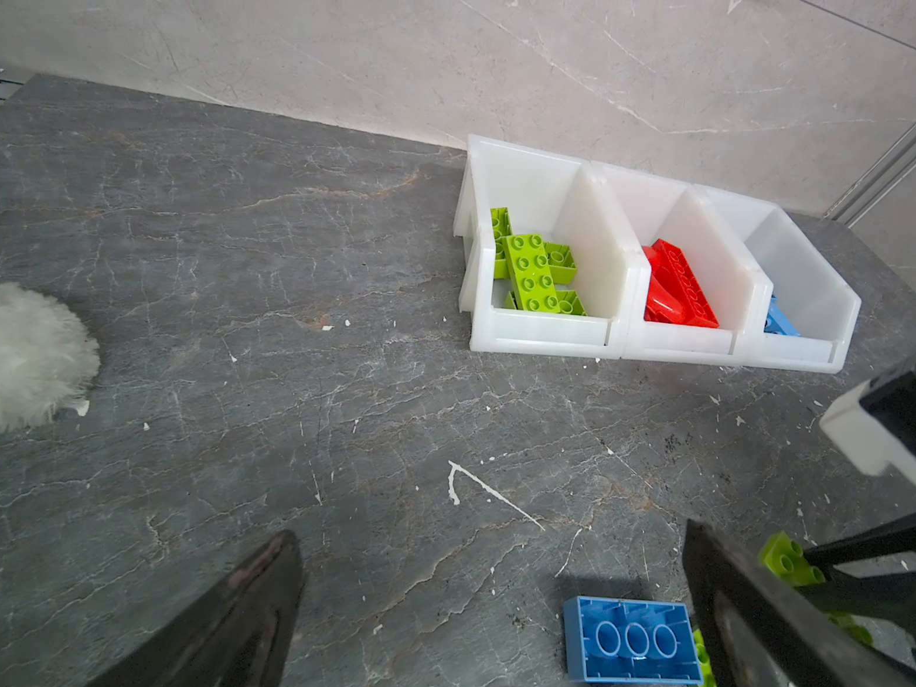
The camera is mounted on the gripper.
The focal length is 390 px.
Query: If pixels are streamed from the bottom row upward, does the red studded plastic brick near (673, 276) arrive before the blue lego near (630, 643)?
Result: no
Query: Suppose a robot drags the red studded plastic brick near (673, 276) a little to the right. Relative to the image, is that toward the centre or away from the centre?
Result: away from the centre
Query: If a left-to-right scan line sweeps across the photo, does it pass the gripper before or after the blue lego near (630, 643)?
Result: before
